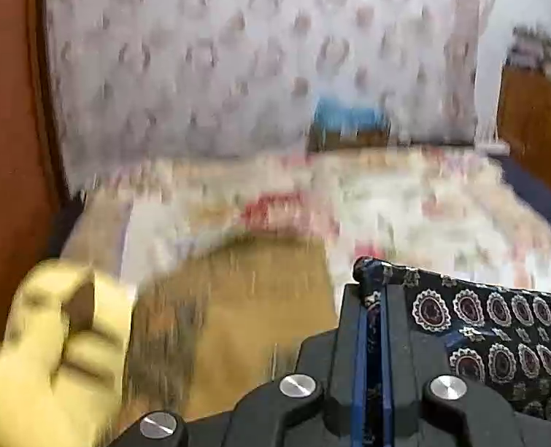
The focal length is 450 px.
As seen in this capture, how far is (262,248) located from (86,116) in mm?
1893

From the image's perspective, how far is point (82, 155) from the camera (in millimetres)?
2137

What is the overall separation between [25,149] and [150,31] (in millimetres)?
1116

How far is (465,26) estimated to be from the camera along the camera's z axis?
197.6cm

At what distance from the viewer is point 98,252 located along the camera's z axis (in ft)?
3.191

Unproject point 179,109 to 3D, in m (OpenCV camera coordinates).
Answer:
(-0.473, -0.526, 2.080)

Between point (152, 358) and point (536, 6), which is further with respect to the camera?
point (536, 6)

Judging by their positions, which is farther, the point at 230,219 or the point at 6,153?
the point at 230,219

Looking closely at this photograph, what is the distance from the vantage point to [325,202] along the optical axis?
1.244 metres

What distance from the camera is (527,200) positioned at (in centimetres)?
123.2

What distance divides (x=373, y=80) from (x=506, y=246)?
1344 mm

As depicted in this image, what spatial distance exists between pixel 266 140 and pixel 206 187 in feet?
3.022

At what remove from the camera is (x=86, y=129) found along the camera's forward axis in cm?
208.4

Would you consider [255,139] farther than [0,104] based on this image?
Yes

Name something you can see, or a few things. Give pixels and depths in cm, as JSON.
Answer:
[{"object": "tan blanket", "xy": [255, 305], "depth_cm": 41.6}, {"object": "yellow plush toy", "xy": [36, 393], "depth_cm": 42.1}]

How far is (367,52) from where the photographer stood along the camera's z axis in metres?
2.043

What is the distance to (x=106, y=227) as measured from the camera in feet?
3.527

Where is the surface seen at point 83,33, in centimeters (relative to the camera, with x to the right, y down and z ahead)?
(-95.5, -85.4, 188.0)
